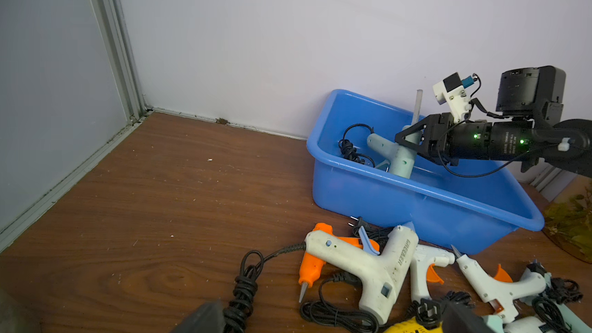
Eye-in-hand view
Taking the orange trigger seen at (432, 276) as reference, the orange glue gun seen at (312, 264) appears on the left side in the photo.
From the camera's view, relative to the storage box seen at (462, 212), the orange glue gun seen at (312, 264) is on the left.
Best lateral move for the gripper to clear the big white glue gun seen at (381, 271): left.
Toward the big white glue gun seen at (381, 271), the storage box seen at (462, 212) must move in the image in this vertical direction: down.
